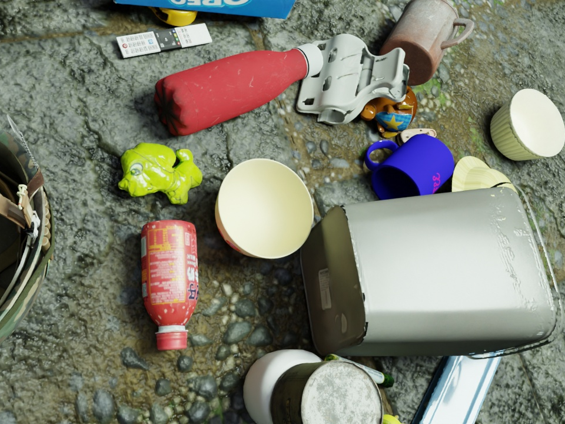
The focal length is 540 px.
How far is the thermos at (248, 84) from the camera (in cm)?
69.1
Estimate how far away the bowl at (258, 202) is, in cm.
64.6
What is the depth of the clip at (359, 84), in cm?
75.7
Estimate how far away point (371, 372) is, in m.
0.634
